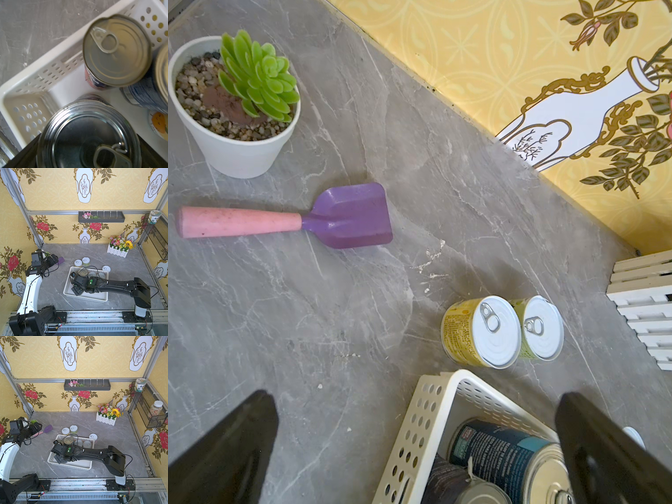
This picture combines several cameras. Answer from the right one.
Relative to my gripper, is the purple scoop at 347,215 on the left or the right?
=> left
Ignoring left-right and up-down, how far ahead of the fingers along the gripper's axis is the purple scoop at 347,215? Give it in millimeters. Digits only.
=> 252
